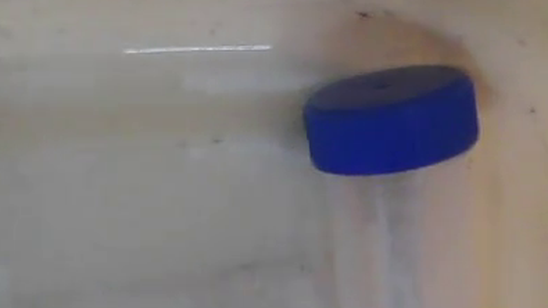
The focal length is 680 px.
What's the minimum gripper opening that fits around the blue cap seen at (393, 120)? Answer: 3.2 cm
